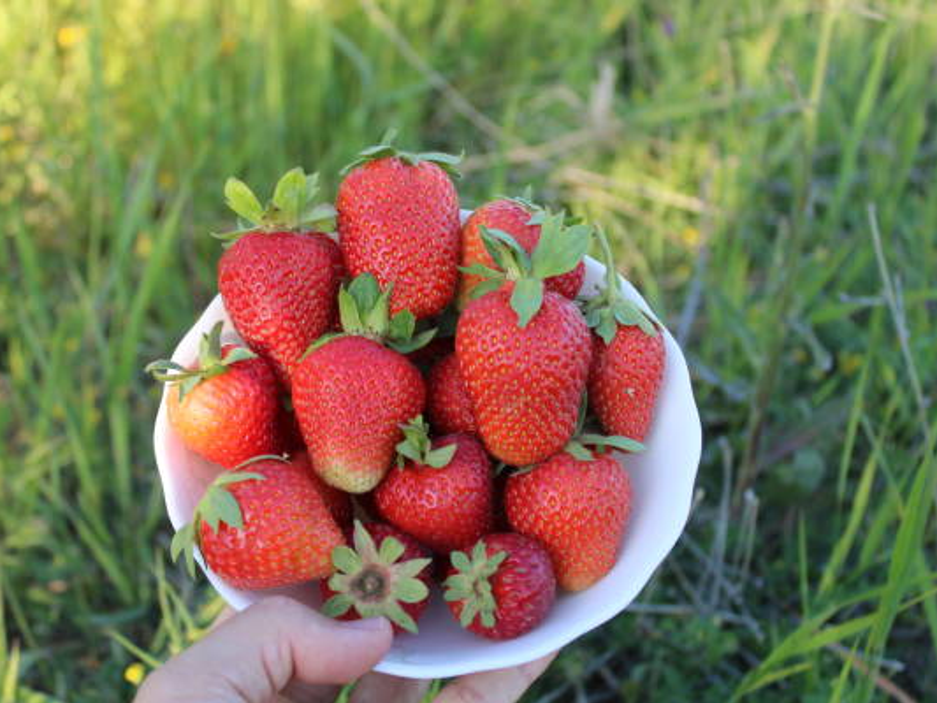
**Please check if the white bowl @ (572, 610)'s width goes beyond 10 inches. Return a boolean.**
False

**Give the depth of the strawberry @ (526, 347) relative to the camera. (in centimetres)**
38.2 centimetres.

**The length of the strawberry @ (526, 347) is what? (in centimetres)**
6.4 centimetres.

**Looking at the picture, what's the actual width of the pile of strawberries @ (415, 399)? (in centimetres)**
12.6 centimetres.

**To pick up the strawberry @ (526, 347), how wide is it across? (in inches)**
1.4 inches.

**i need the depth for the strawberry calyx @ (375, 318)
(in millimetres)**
404 millimetres.

